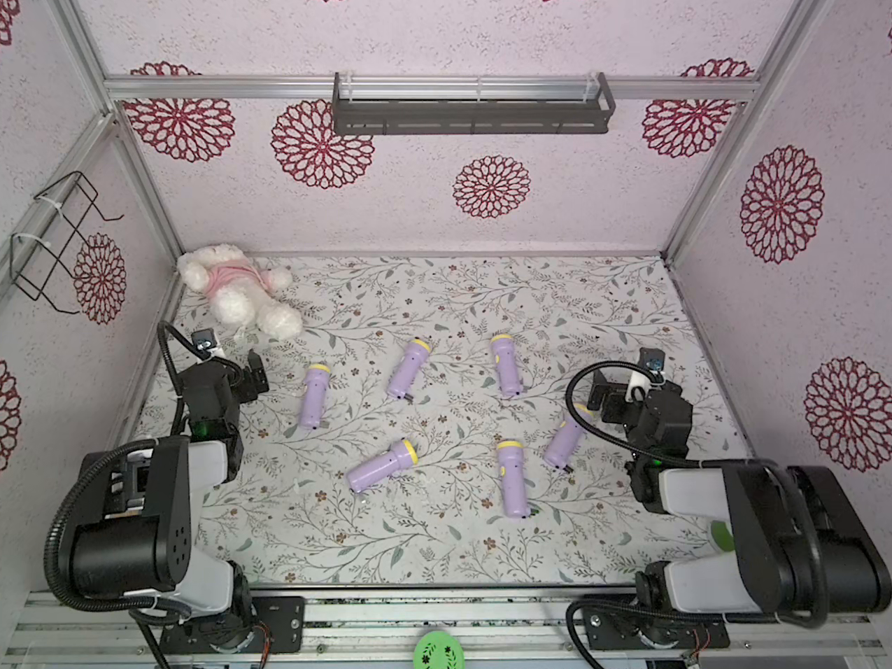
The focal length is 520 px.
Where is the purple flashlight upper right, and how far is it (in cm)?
(503, 346), 104.5 cm
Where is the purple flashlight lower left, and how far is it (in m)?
(406, 455), 0.886 m
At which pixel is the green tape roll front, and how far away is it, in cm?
(437, 654), 69.1 cm
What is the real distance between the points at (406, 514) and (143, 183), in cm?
83.8
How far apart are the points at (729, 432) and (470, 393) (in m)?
0.473
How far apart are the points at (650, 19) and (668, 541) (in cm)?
85.6
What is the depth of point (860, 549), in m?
0.450
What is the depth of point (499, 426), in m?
0.963
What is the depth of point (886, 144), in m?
0.729
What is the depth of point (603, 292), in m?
1.170
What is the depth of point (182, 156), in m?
1.073
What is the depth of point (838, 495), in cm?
48.0
